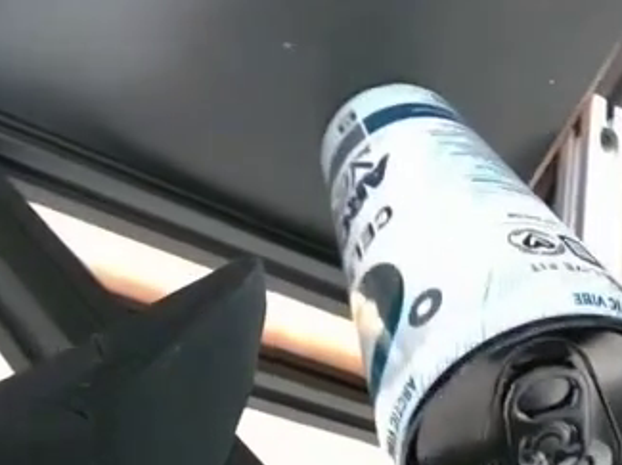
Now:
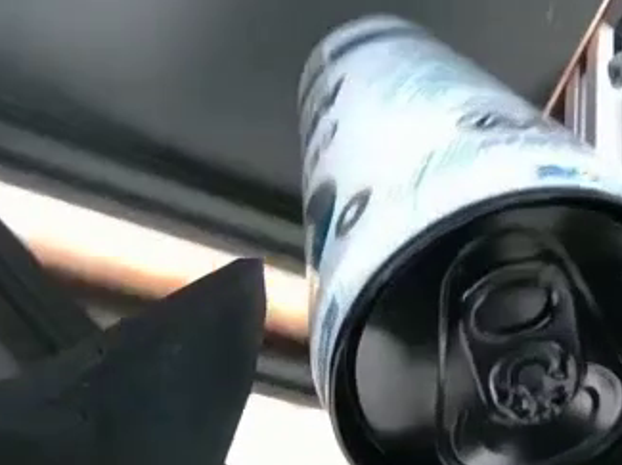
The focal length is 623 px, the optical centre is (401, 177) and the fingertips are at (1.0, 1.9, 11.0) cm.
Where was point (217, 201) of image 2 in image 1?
[256, 239]
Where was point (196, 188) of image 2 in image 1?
[236, 225]
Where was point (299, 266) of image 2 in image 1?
[342, 310]
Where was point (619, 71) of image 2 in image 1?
[609, 136]
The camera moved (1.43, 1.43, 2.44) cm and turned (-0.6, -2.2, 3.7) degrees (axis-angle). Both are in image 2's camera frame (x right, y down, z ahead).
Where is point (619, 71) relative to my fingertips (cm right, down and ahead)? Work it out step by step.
Match in image 1: (609, 136)
Lens distortion: small
Without the rotation = (609, 136) rotated by (0.6, 2.2, -3.7) degrees = (633, 115)
Disparity in y = 115 - 71 = 44 px
Pixels from centre = 115 - 177 = -62 px
Depth = (focal length * move down - pixels from centre * move ahead) / disparity = (623 * 1.43 - (-62) * 2.44) / 44 = (890.89 - (-151.28)) / 44 = 1042.17 / 44 = 23.7 cm
Right of the camera = (x - centre x) * depth / focal length = (619 - 401) * 23.7 / 623 = 8.3 cm
Down from the camera = (y - centre y) * depth / focal length = (71 - 177) * 23.7 / 623 = -4.0 cm
Offset = (right, down, depth) - fingertips = (8.3, -4.0, 23.7) - (1.0, 1.9, 11.0) = (7.3, -5.9, 12.7) cm
Between the fingers? no
